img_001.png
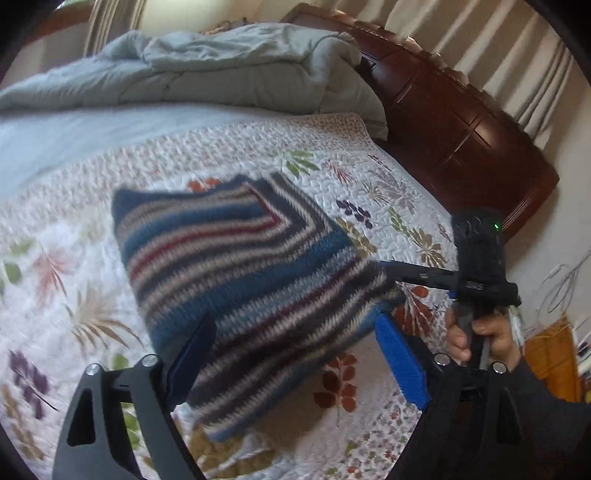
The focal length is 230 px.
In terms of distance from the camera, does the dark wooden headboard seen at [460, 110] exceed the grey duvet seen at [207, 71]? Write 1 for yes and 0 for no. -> 1
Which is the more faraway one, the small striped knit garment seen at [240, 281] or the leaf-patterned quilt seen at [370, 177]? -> leaf-patterned quilt
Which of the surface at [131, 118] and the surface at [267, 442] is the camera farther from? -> surface at [131, 118]
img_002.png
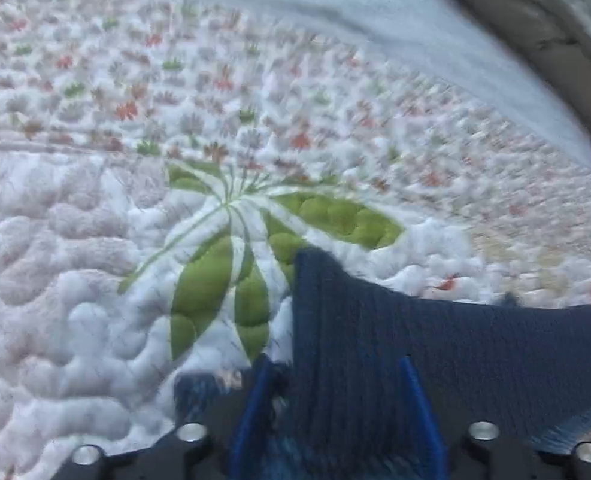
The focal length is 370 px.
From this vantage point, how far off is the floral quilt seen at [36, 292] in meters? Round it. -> 0.12
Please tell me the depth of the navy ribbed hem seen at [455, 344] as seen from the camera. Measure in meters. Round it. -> 0.17
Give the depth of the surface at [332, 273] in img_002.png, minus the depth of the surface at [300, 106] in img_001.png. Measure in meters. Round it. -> -0.46
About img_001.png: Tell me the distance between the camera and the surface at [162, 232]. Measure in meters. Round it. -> 0.18
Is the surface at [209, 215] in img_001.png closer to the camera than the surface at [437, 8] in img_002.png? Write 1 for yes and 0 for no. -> 1
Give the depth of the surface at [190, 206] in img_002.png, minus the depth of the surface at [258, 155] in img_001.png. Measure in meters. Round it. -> -0.28
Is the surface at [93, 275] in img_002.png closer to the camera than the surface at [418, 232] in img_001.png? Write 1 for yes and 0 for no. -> 1
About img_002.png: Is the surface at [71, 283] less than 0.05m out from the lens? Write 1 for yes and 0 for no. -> 0
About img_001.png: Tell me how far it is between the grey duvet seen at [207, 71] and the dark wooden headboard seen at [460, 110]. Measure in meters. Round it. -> 0.99
